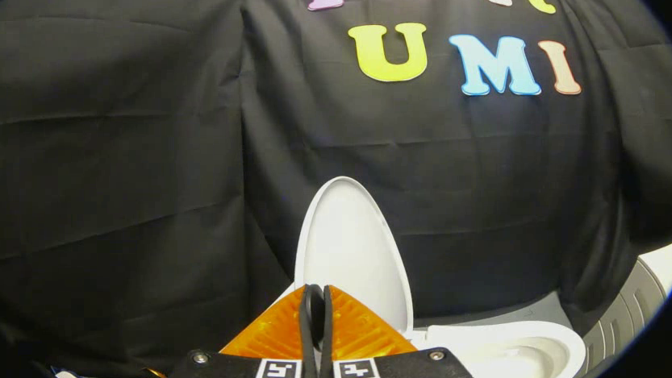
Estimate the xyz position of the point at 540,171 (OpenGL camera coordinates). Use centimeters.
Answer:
(82.0, 7.1, -82.2)

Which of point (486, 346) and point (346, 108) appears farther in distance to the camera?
point (346, 108)

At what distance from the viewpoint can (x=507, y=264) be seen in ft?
2.962

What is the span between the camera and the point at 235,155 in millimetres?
921

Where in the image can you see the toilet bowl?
(526, 363)

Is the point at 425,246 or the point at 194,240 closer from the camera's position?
the point at 194,240

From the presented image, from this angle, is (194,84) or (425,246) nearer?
(194,84)

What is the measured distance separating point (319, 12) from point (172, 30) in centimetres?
62.6

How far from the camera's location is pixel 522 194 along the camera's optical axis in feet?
2.790

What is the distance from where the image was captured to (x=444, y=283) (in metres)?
0.958

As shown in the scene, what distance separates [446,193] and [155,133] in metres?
0.989

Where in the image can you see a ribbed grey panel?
(631,314)

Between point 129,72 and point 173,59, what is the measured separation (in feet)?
0.612

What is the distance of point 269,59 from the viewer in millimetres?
933

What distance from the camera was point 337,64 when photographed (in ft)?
3.015

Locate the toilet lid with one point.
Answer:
(351, 246)

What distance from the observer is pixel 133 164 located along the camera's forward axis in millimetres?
558

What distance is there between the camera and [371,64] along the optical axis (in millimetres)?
904

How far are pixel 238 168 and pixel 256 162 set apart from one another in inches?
2.91

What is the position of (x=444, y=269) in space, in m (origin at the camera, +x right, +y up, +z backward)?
(0.435, -0.370, -0.948)

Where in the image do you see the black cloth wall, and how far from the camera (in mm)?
(123, 145), 527 mm
